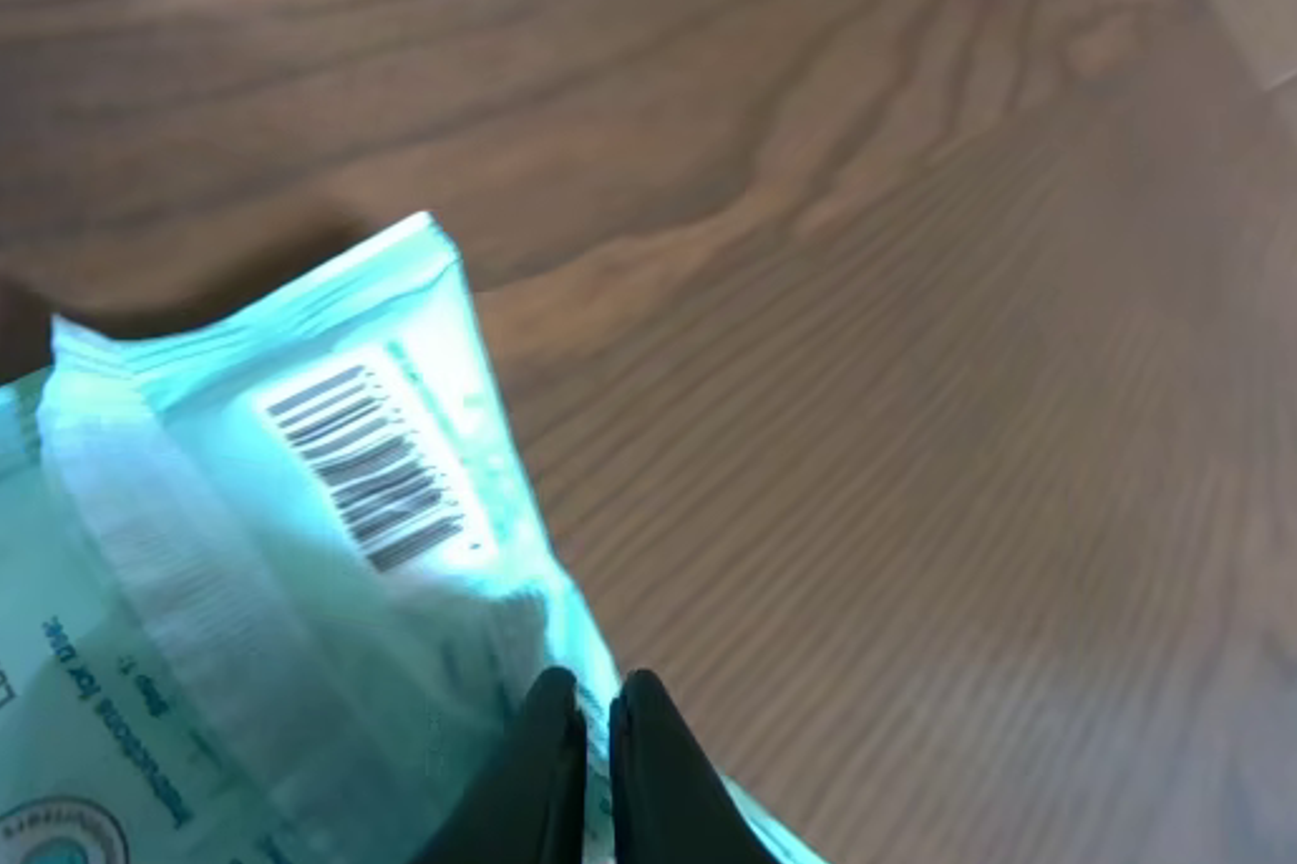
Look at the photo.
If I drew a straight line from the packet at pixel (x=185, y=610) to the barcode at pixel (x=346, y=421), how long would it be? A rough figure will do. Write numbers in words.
Twenty-nine millimetres
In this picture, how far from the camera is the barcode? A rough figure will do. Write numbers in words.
One hundred four millimetres
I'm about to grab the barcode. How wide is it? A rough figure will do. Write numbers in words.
Fifteen millimetres
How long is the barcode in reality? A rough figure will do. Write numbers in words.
Twenty-seven millimetres
